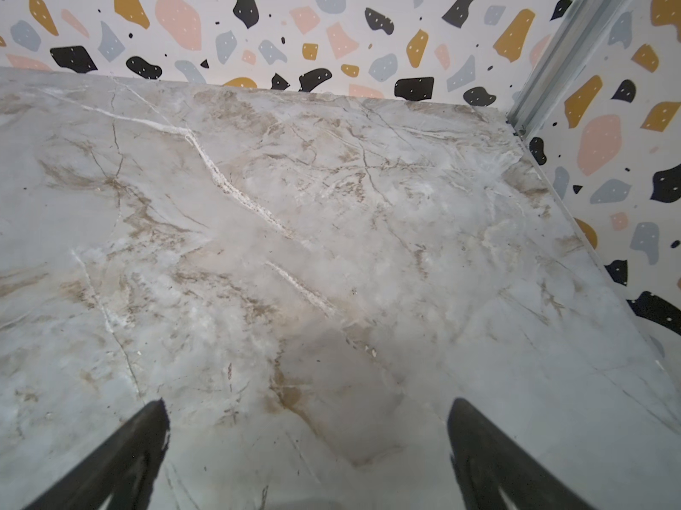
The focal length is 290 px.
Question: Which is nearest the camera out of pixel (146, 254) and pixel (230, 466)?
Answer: Pixel (230, 466)

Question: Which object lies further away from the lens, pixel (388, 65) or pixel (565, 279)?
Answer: Pixel (388, 65)

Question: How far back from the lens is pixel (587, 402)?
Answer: 213 mm

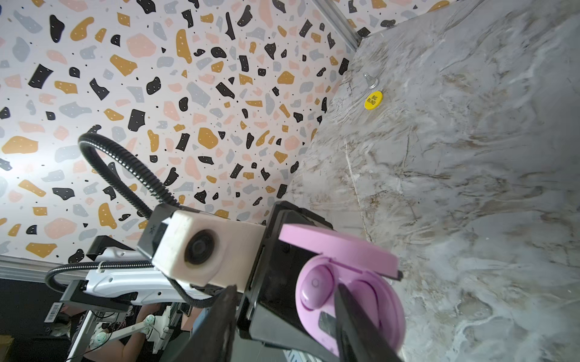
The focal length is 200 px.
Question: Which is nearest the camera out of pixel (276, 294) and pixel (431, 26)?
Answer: Pixel (276, 294)

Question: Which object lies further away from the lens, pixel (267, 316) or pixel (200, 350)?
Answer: Pixel (267, 316)

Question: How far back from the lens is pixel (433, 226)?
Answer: 333 mm

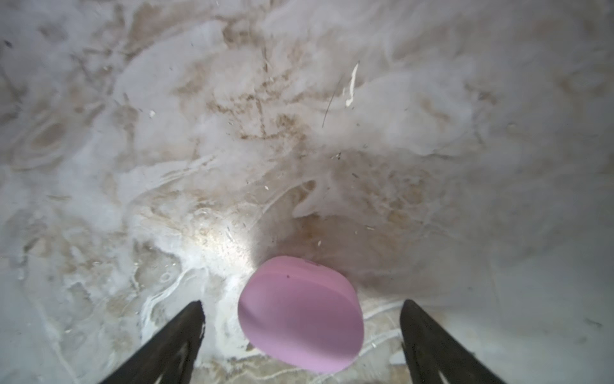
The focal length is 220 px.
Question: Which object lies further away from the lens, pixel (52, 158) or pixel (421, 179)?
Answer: Pixel (52, 158)

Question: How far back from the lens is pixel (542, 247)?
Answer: 102 mm

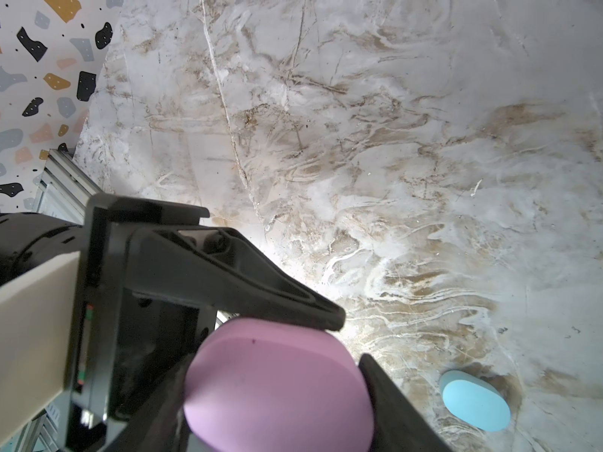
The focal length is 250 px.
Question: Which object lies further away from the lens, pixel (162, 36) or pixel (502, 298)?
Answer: Pixel (162, 36)

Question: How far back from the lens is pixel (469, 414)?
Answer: 285 mm

